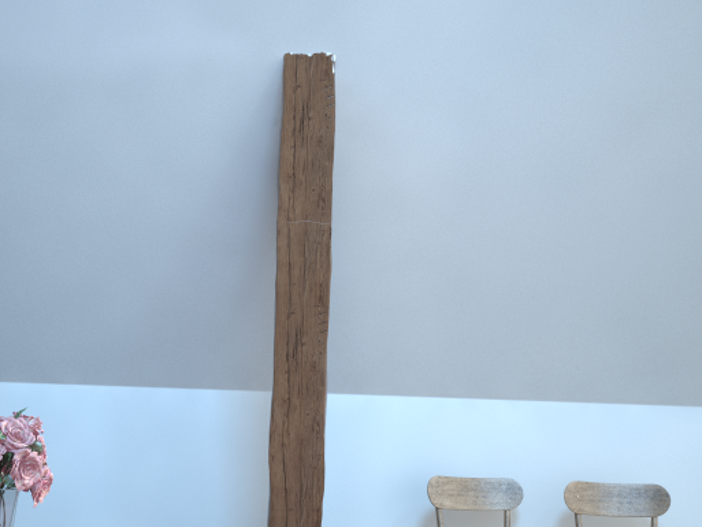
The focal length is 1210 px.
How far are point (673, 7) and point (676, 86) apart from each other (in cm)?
23

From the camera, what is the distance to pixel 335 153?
11.8 ft

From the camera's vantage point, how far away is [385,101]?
3.50m

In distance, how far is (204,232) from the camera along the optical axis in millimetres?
3725

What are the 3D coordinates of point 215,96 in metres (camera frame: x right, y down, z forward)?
(-0.39, -0.48, 3.48)

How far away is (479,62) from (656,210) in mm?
728

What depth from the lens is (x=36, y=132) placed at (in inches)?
139

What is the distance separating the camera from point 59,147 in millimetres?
3559

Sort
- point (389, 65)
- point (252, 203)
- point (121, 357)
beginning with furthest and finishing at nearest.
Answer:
point (121, 357)
point (252, 203)
point (389, 65)

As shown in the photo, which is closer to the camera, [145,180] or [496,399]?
[145,180]

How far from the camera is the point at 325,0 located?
334 centimetres

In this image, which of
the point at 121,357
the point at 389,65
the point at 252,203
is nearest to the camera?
the point at 389,65

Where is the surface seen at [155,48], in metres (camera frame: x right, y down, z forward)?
(-0.55, -0.61, 3.40)

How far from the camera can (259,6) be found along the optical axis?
3.34 metres

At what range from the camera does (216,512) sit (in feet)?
13.1

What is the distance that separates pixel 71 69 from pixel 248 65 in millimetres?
508

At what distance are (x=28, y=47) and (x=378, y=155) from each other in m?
1.06

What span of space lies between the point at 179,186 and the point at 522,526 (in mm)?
1581

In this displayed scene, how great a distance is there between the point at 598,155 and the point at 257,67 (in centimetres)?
102

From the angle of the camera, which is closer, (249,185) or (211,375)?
(249,185)

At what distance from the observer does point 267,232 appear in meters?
3.73

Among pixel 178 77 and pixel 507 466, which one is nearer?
pixel 178 77

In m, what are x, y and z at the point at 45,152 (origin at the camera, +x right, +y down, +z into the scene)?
(-0.91, -0.33, 3.57)
